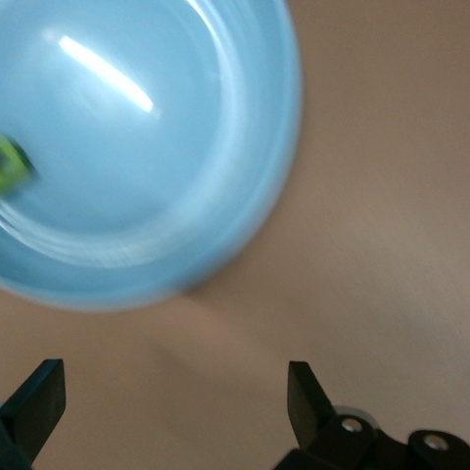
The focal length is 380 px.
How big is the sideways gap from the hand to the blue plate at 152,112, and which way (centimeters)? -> The TCP must translate sideways to align with the blue plate at 152,112, by 1.4cm left.
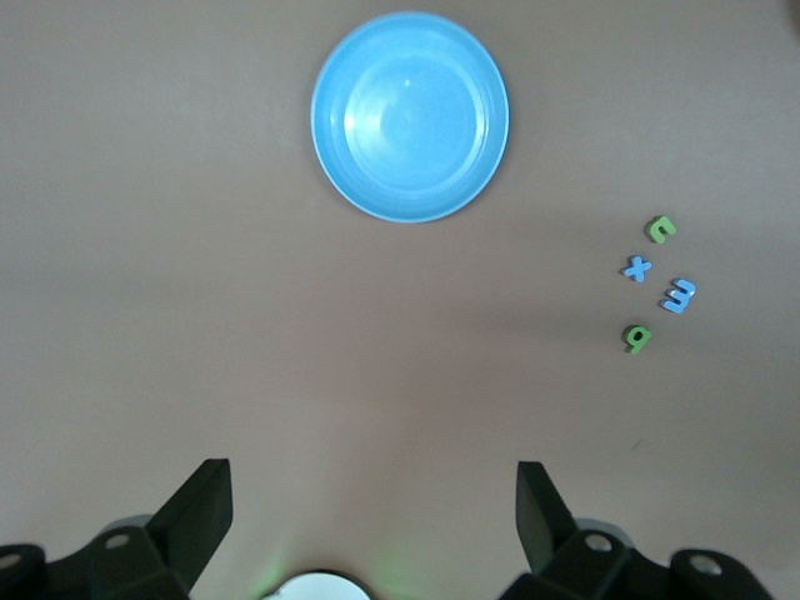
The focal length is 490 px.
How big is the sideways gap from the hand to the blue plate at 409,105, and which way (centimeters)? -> The TCP must translate sideways to align with the blue plate at 409,105, by 1.5cm right.
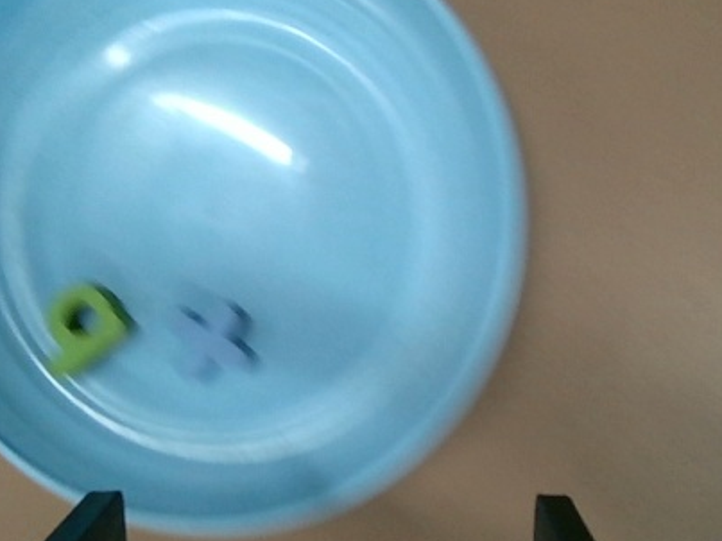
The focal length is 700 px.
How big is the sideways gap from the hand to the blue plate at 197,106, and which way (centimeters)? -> The TCP must translate sideways to align with the blue plate at 197,106, by 4.8cm left.
